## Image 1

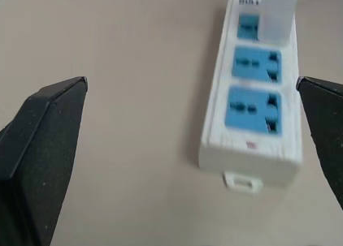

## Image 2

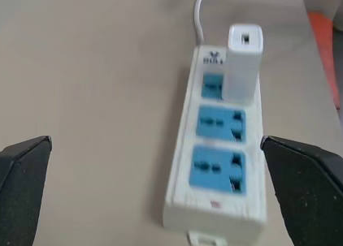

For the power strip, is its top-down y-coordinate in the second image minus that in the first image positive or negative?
positive

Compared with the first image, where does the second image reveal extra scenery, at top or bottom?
top

